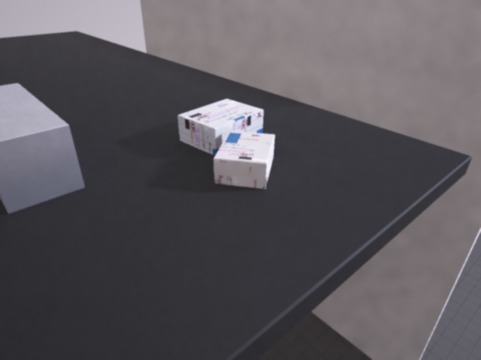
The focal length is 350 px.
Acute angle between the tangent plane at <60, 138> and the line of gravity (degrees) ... 0°
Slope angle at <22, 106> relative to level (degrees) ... 0°
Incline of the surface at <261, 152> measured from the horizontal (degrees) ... 0°
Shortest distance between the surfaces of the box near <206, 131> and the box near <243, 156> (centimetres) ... 0.7 cm
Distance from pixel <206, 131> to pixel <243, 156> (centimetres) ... 8.9 cm
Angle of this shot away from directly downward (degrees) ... 59°
